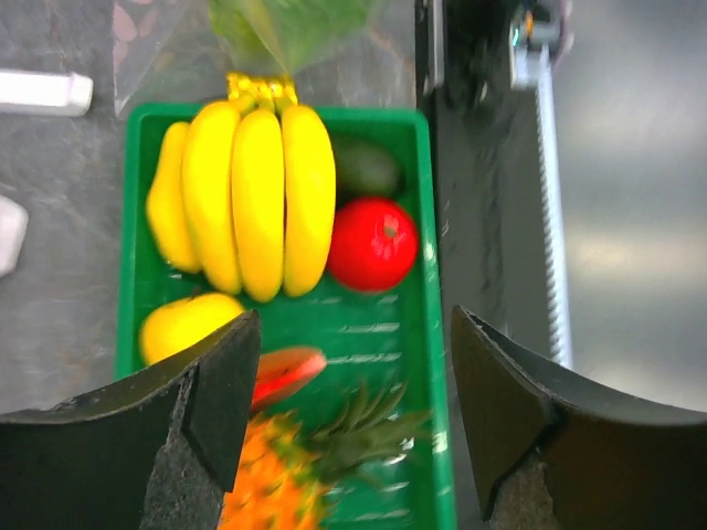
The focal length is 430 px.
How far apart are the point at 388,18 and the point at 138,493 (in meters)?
0.495

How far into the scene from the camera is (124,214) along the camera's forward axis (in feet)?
1.088

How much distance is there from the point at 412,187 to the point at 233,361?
0.942 feet

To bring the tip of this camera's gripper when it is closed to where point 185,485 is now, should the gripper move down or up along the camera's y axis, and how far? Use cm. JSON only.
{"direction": "down", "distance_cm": 2.5}

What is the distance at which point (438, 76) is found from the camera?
44.6cm

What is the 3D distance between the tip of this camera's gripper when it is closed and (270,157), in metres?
0.189

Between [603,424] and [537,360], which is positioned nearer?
[603,424]

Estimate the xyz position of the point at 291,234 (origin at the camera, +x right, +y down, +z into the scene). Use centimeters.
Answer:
(-5.1, -2.4, 32.4)

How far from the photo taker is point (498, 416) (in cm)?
9.8

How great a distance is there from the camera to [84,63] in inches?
16.07

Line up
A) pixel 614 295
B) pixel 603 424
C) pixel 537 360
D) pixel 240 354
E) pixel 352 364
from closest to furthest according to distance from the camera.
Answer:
pixel 603 424
pixel 537 360
pixel 240 354
pixel 352 364
pixel 614 295

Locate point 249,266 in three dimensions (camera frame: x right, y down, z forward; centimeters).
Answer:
(-8.4, 0.0, 33.1)

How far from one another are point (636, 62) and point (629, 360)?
1.097 feet

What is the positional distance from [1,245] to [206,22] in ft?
0.921

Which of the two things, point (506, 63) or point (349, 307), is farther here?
point (506, 63)

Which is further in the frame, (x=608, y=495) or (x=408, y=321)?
(x=408, y=321)

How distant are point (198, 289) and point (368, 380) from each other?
0.560ft

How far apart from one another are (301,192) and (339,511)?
0.264 metres

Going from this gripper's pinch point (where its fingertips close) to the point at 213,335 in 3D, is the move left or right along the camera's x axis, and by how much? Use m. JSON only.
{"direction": "left", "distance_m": 0.038}

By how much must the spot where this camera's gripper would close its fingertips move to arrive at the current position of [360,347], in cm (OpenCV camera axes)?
(0.2, 5.4, 24.3)

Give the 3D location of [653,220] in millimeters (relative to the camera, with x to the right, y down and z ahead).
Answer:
(311, -49, 454)

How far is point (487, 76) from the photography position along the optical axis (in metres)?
0.449

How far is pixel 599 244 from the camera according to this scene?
44.1cm

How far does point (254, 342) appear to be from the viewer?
14.0 cm

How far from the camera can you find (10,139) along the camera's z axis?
1.274 feet

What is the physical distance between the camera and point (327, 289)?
0.398 meters

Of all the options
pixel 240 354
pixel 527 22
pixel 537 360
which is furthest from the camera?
pixel 527 22
